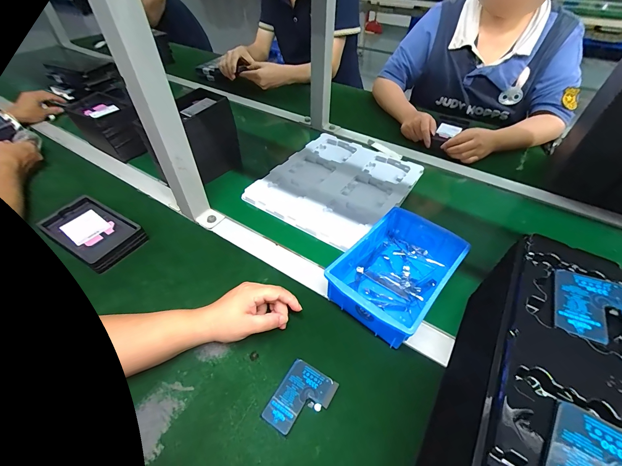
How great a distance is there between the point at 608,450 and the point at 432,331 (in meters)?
0.210

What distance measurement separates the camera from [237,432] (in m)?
0.308

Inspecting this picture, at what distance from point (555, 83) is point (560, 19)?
0.479 feet

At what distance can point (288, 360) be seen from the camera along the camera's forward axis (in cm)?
36.0

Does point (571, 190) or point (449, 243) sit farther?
point (571, 190)

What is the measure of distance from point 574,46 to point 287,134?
90.2cm

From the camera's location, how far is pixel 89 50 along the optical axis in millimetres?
1348

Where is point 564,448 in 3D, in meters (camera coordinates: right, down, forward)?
(0.168, 0.143, 0.186)

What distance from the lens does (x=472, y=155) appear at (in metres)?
0.679

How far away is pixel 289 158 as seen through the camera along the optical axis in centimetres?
67.2

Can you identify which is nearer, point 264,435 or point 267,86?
point 264,435

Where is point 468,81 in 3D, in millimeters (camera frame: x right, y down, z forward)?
(463, -446, 823)

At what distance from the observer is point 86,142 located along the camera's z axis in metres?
0.746

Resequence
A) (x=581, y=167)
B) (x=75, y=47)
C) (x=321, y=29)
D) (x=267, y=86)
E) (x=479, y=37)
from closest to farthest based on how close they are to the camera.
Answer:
(x=581, y=167) → (x=321, y=29) → (x=479, y=37) → (x=267, y=86) → (x=75, y=47)

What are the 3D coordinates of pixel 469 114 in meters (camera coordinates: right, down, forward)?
(0.482, -0.363, 0.856)

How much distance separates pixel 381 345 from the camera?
37.7cm

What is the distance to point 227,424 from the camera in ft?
1.028

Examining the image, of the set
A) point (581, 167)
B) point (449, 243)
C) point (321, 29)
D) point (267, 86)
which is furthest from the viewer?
point (267, 86)

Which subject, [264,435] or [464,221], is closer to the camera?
[264,435]

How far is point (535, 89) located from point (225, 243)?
905 millimetres

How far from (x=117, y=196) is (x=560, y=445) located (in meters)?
0.733

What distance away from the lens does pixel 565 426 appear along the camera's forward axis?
0.641 feet
